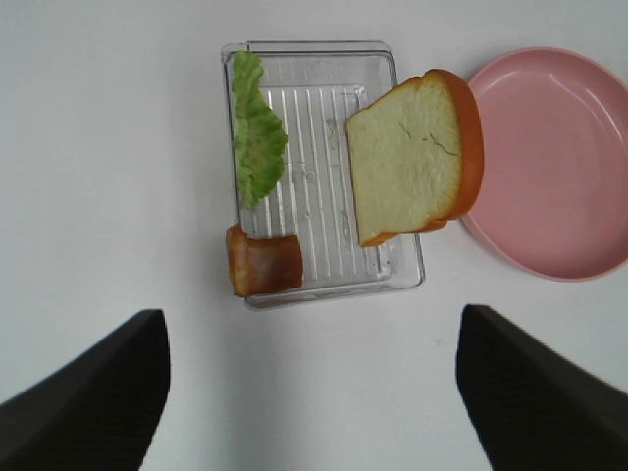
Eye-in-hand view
depth of the plate at (559, 167) relative to point (472, 397), how much more
33.3 centimeters
Is point (30, 34) in excess of 90 centimeters from the lens? Return a boolean.
false
Distance of point (357, 125) relative to the plate at (559, 167)?
19.9 centimeters
Say the depth of point (357, 125).
39.2 centimeters
